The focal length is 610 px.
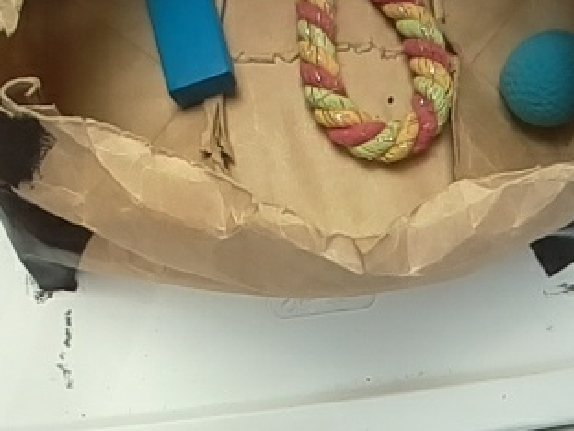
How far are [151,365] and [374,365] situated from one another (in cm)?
10.1

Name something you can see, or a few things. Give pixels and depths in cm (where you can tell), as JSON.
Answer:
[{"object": "multicoloured rope toy", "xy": [420, 41]}, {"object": "crumpled brown paper basket", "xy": [258, 218], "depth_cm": 15.7}, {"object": "flat bright-blue rectangular block", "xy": [188, 30], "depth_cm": 28.1}]

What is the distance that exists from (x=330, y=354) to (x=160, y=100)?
143 mm

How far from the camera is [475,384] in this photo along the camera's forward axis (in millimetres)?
265

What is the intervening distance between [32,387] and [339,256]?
18.8cm

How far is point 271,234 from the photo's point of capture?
0.16 meters

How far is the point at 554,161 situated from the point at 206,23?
0.17 metres

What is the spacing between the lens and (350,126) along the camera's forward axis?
27.6 cm

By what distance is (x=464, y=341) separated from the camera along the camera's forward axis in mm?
270

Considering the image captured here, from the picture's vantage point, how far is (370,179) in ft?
0.92

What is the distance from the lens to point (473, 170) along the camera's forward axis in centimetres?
27.9

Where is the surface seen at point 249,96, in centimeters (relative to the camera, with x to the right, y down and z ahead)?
(-1.8, -5.5, 29.3)

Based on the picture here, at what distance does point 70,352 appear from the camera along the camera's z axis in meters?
0.27

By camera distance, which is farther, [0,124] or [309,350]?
[309,350]

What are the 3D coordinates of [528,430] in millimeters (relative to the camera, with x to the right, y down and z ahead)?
(109, 95, 262)

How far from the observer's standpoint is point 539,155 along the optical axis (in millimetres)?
280
